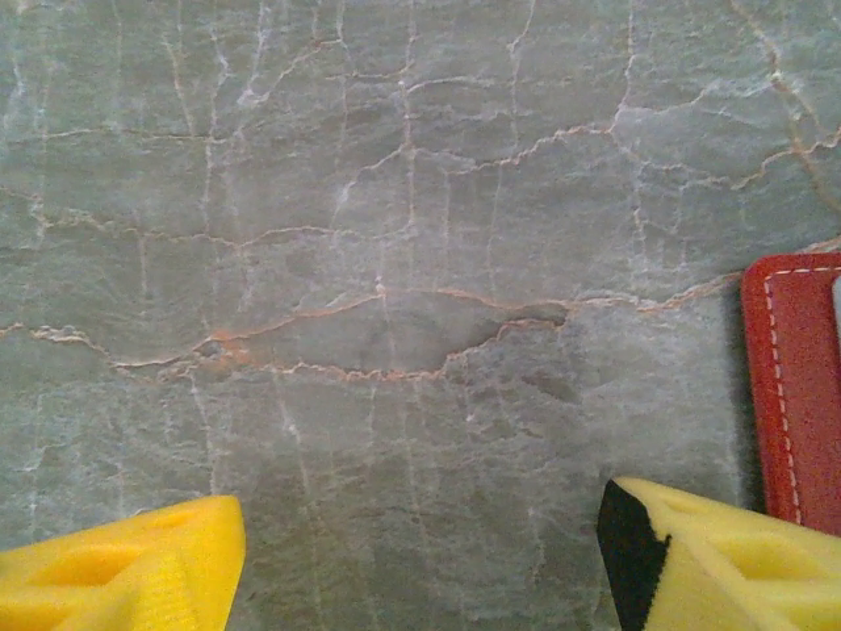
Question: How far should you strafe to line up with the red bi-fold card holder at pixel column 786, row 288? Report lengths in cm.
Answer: 6.4cm right

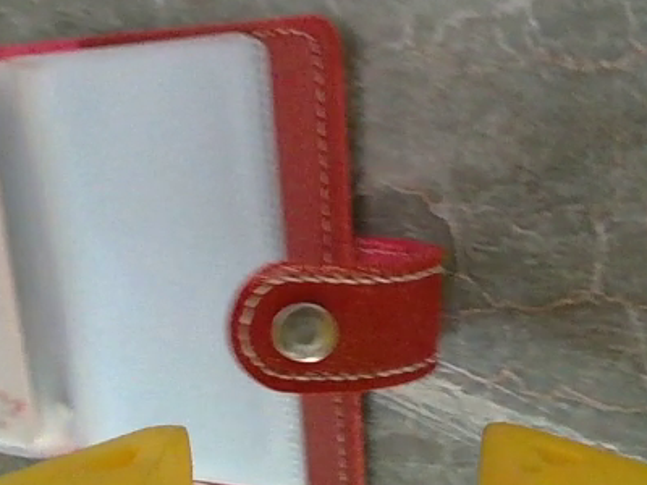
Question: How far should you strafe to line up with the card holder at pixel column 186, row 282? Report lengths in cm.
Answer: 3.1cm left

